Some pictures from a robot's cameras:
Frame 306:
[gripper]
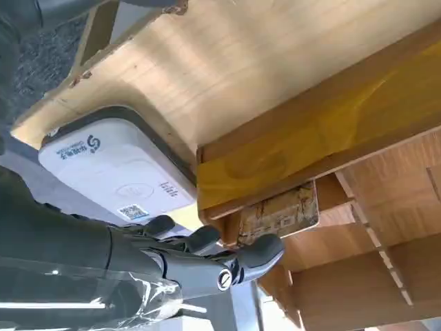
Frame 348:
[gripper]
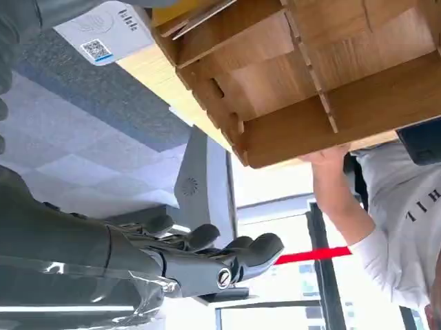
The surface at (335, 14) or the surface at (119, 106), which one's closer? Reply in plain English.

From the camera's viewpoint, the closer of the surface at (119, 106) and the surface at (335, 14) is the surface at (335, 14).

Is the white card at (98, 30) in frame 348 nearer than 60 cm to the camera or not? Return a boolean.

True

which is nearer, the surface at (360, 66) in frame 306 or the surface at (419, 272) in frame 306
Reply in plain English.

Looking at the surface at (360, 66) in frame 306 and the surface at (419, 272) in frame 306, what sits nearer the lens is the surface at (360, 66) in frame 306.

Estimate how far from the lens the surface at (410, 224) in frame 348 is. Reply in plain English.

Measured from the camera, the surface at (410, 224) in frame 348 is 80.4 cm away.

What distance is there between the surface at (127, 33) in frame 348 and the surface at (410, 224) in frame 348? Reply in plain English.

The segment joining the surface at (127, 33) in frame 348 and the surface at (410, 224) in frame 348 has a length of 83.4 cm.

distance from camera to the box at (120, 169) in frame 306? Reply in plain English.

Looking through the camera, the box at (120, 169) in frame 306 is about 23.2 cm away.

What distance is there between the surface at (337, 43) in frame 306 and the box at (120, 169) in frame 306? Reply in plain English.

A straight line from the surface at (337, 43) in frame 306 to the box at (120, 169) in frame 306 would be 18.2 cm long.

